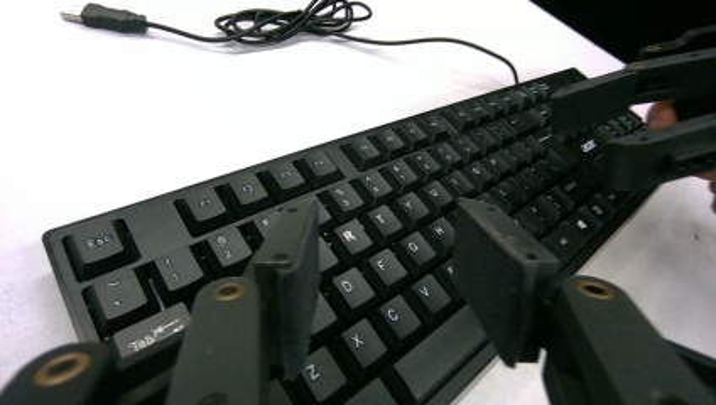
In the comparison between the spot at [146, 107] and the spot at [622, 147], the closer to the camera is the spot at [622, 147].
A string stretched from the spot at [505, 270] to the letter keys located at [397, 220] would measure 9.8 cm.
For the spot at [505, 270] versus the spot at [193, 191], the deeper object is the spot at [193, 191].
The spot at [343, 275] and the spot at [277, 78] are 16.0 cm apart.
